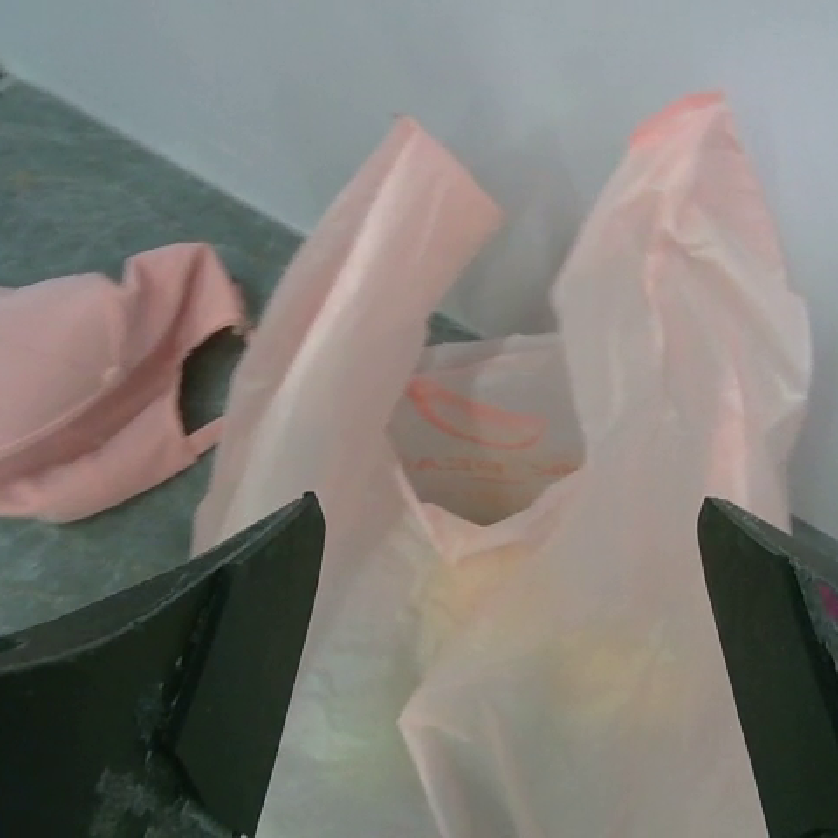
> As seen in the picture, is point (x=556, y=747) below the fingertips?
Yes.
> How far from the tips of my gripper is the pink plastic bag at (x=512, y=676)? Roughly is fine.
6 in.
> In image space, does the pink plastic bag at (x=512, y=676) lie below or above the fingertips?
Below.
